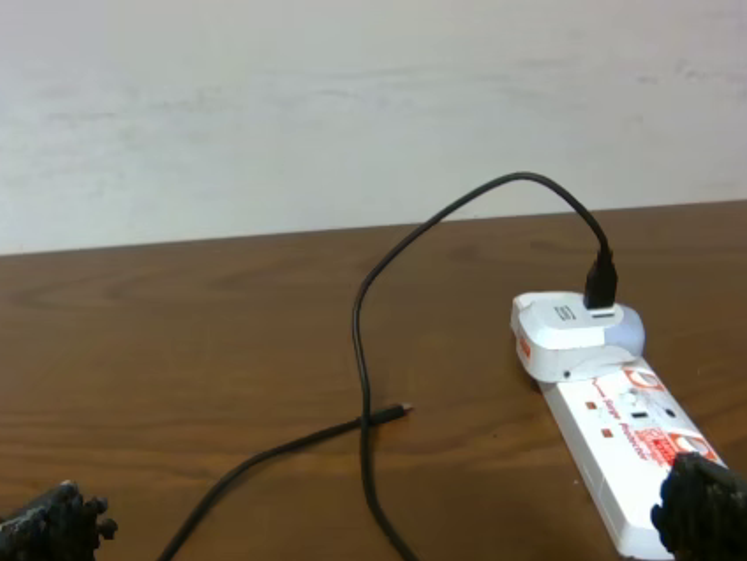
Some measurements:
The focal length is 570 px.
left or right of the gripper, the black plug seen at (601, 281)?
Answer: right
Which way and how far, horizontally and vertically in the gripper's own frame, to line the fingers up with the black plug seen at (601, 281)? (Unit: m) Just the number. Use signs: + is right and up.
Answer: [0.143, -0.049]
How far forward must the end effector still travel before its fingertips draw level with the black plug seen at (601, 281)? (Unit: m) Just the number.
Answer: 0.242
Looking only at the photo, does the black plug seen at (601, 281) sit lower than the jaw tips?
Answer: no
